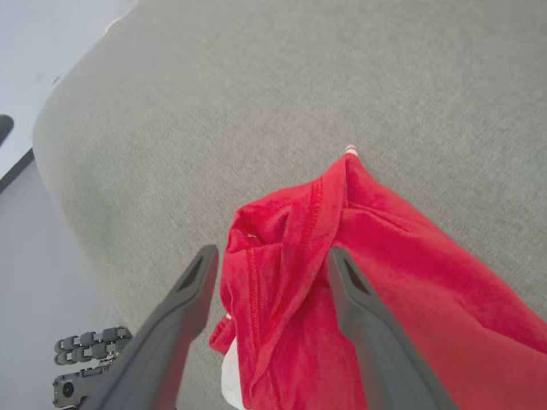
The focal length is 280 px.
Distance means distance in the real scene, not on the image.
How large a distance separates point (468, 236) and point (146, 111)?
309mm

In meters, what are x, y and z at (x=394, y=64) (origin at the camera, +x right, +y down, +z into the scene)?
(0.101, -0.118, 0.234)

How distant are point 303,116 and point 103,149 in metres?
0.22

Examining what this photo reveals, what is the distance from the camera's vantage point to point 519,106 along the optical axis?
0.642 feet

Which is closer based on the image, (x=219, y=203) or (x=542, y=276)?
(x=542, y=276)

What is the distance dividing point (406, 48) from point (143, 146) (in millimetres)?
262

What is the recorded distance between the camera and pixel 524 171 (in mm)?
180

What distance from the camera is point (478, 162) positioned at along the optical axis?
0.19 m

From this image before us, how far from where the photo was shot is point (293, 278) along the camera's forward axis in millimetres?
147

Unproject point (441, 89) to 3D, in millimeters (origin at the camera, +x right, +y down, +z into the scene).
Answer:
(129, -89, 215)

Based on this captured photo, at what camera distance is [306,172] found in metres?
0.22

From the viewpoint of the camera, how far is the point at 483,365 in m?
0.12

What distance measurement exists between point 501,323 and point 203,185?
222mm

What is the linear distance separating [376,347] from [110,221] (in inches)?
11.15

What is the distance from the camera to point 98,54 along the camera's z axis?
35.7 cm

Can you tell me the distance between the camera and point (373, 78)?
0.23m

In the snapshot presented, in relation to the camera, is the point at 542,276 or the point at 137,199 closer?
the point at 542,276

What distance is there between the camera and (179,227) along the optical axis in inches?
9.73

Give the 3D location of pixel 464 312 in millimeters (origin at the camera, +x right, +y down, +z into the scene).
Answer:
(93, 53, 136)

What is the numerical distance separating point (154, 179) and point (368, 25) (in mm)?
250
